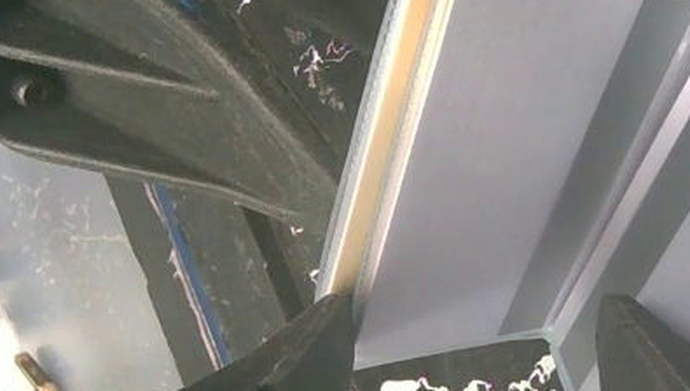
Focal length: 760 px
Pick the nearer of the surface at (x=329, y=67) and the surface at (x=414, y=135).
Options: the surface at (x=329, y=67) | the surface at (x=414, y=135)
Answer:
the surface at (x=414, y=135)
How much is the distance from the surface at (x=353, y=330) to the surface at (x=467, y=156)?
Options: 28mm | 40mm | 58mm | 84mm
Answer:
40mm
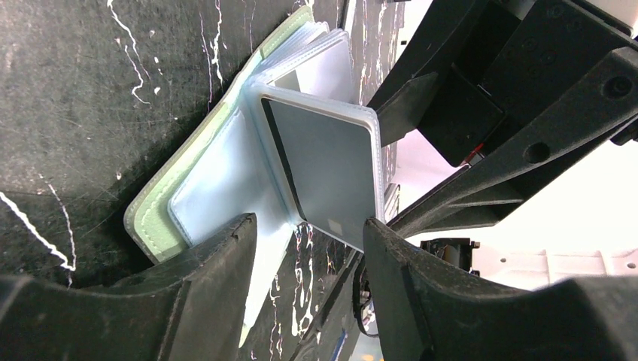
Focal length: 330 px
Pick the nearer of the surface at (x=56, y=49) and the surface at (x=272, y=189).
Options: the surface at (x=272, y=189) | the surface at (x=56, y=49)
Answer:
the surface at (x=56, y=49)
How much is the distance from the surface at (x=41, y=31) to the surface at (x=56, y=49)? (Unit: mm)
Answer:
4mm
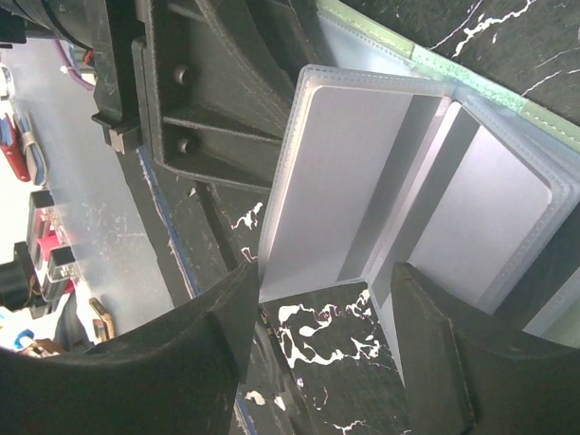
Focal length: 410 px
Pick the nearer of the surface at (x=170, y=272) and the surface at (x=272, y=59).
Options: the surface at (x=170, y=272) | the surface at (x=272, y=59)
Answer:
the surface at (x=272, y=59)
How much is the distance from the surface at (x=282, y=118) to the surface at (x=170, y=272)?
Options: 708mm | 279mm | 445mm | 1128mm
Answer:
279mm
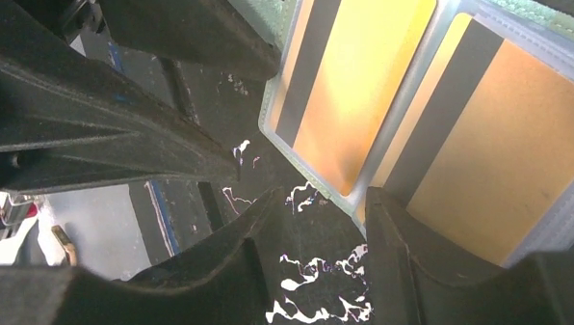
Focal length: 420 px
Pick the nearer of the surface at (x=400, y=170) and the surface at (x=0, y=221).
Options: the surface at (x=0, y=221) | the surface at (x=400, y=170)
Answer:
the surface at (x=400, y=170)
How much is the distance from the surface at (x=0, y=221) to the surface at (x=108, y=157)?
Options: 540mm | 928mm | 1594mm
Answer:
928mm
